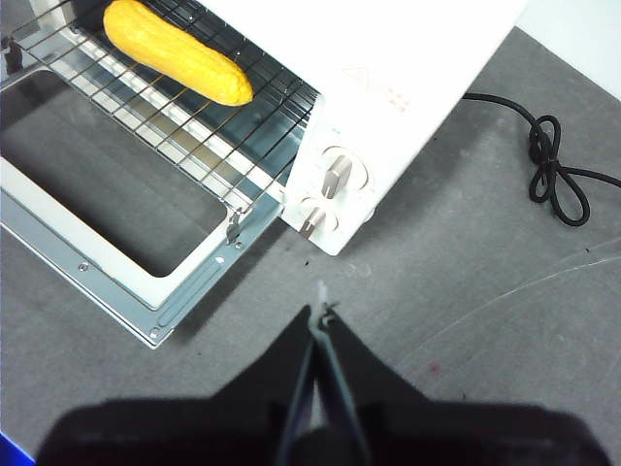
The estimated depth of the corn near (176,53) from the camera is 13.9 inches.
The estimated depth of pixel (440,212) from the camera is 19.6 inches.
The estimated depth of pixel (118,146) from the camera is 17.1 inches.
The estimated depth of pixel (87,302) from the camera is 14.6 inches.
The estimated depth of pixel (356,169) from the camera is 11.6 inches.
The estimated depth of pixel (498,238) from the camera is 19.7 inches.
